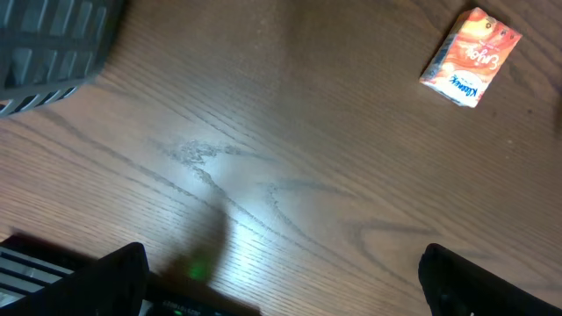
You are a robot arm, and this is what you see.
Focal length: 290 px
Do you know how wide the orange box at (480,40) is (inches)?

about 2.1 in

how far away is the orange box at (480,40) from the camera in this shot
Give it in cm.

about 25.2 cm

